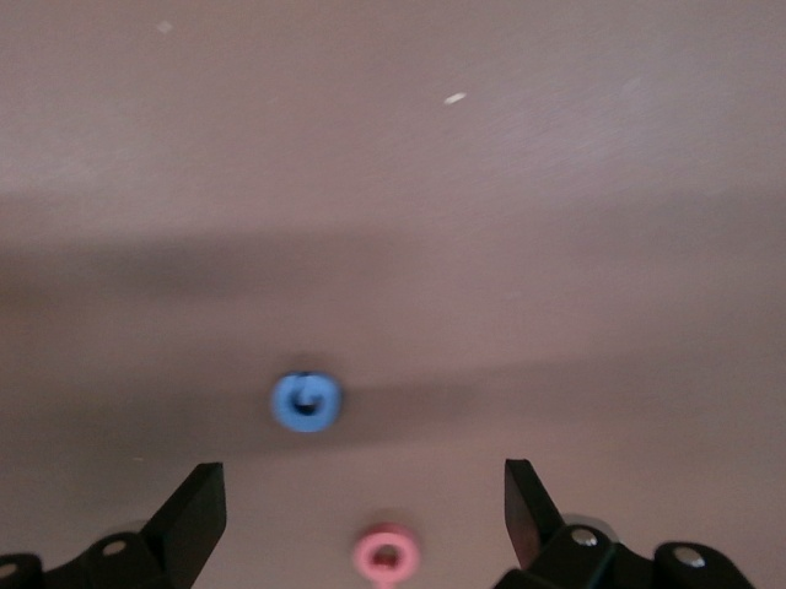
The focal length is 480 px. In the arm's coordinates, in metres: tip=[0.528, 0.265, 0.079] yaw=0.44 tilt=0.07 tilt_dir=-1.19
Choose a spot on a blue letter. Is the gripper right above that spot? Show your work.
Blue letter: at (306, 401)
Spot straight below the gripper: (373, 382)
Gap right in the picture ≈ -0.034 m
Gap up in the picture ≈ -0.006 m
Picture right, in the arm's axes = (cos(yaw), sin(yaw)) = (cos(0.44), sin(0.44)) = (0.905, 0.426)
Picture up, in the arm's axes = (-sin(yaw), cos(yaw)) = (-0.426, 0.905)
Move = gap right × picture right + gap up × picture up = -0.034 × (0.905, 0.426) + (-0.006) × (-0.426, 0.905) = (-0.028, -0.020) m
New position = tip + move = (0.528, 0.265) + (-0.028, -0.020) = (0.500, 0.245) m
Distance to move = √((-0.028)² + (-0.020)²) = 0.034 m
Lined up (within 0.02 m)? 0.034 ≥ 0.02, so no
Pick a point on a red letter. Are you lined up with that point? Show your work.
Red letter: at (386, 556)
Spot straight below the gripper: (373, 382)
Gap right in the picture ≈ 0.004 m
Gap up in the picture ≈ -0.104 m
Picture right, in the arm's axes = (cos(yaw), sin(yaw)) = (cos(0.44), sin(0.44)) = (0.905, 0.426)
Picture up, in the arm's axes = (-sin(yaw), cos(yaw)) = (-0.426, 0.905)
Move = gap right × picture right + gap up × picture up = 0.004 × (0.905, 0.426) + (-0.104) × (-0.426, 0.905) = (0.048, -0.092) m
New position = tip + move = (0.528, 0.265) + (0.048, -0.092) = (0.576, 0.173) m
Distance to move = √(0.048² + (-0.092)²) = 0.104 m
Lined up (within 0.02 m)? 0.104 ≥ 0.02, so no
